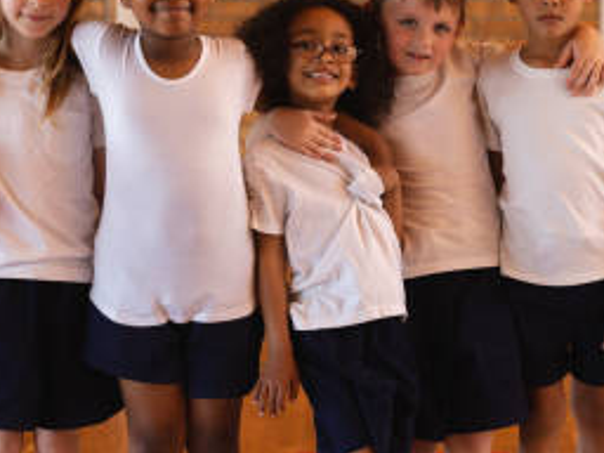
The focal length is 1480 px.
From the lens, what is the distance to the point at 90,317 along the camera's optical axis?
2.48m

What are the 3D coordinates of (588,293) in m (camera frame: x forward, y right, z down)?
(2.57, 0.50, 0.12)

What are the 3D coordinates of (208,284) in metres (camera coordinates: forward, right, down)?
(2.42, -0.15, 0.09)

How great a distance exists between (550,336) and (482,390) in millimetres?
165

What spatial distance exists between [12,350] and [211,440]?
36cm

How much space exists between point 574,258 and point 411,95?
0.40m

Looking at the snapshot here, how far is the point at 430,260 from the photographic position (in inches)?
100

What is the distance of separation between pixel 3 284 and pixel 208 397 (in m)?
0.39

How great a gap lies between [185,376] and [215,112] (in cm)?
44

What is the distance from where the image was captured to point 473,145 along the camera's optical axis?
101 inches

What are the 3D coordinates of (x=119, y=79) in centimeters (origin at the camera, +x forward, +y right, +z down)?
(243, -30, -24)

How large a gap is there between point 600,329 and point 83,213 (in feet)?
3.01

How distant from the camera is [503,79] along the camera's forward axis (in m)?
2.57

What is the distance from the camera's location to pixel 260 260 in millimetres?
2460

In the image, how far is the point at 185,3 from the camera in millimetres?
2423

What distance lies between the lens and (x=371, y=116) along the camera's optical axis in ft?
8.47

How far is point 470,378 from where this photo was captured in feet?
8.35

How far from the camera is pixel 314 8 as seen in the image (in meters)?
2.49
